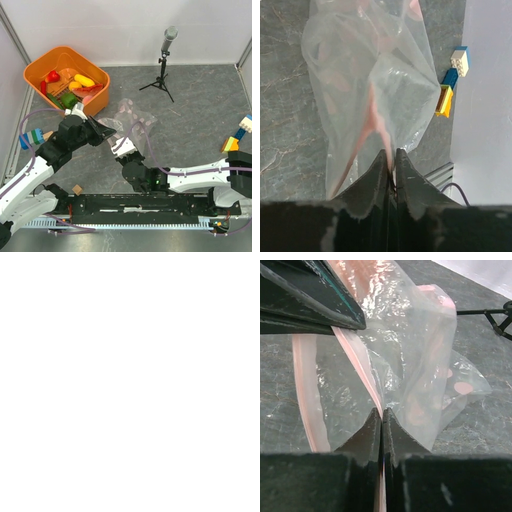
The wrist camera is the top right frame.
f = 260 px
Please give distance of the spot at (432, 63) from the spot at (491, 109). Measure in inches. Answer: Estimated: 10.7 in.
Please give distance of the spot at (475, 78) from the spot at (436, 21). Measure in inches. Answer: Estimated: 10.1 in.
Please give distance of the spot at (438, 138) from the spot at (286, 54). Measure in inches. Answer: Estimated: 19.8 in.
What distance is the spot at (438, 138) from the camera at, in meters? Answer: Approximately 0.711 m.
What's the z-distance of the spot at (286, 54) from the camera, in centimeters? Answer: About 29.9 cm.
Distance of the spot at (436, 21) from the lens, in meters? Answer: Looks like 0.596 m.
